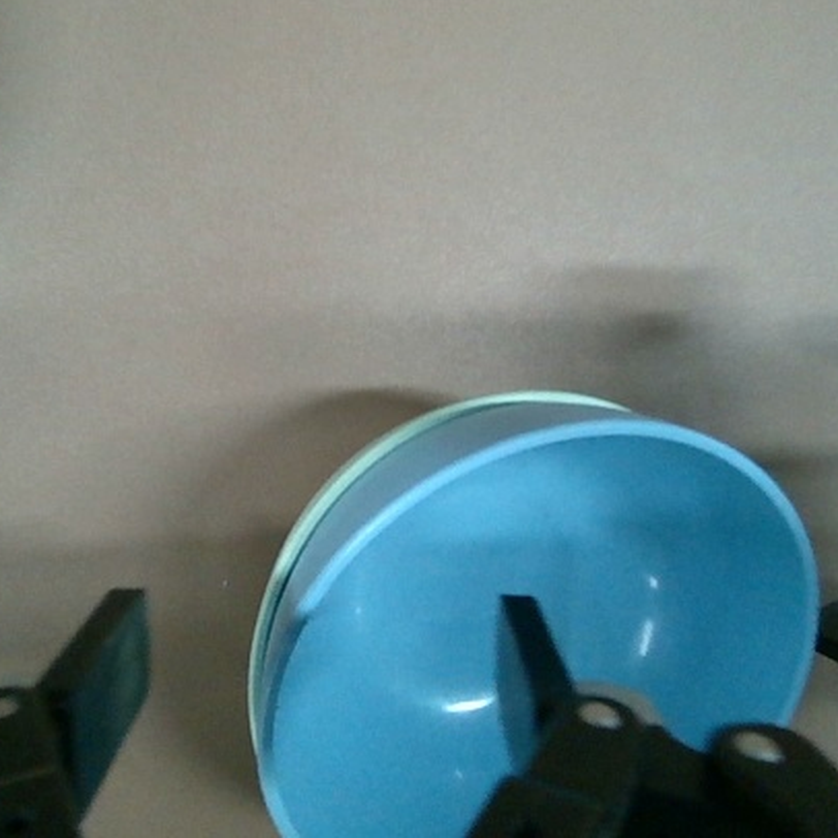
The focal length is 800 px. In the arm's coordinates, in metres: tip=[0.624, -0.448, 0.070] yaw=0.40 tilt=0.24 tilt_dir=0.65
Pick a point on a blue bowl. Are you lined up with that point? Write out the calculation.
Blue bowl: at (634, 614)
Spot straight below the gripper: (281, 559)
Offset right in the image ≈ 0.093 m
Offset up in the image ≈ -0.013 m
Image right, in the arm's axes = (cos(yaw), sin(yaw)) = (cos(0.40), sin(0.40)) = (0.921, 0.389)
Image up, in the arm's axes = (-sin(yaw), cos(yaw)) = (-0.389, 0.921)
Move = offset right * image right + offset up * image up = 0.093 * (0.921, 0.389) + (-0.013) * (-0.389, 0.921) = (0.091, 0.024) m
Goal = tip + move = (0.624, -0.448) + (0.091, 0.024) = (0.715, -0.424) m
Distance to move = sqrt(0.091^2 + 0.024^2) = 0.094 m
Lined up (within 0.02 m)? 0.094 >= 0.02, so no
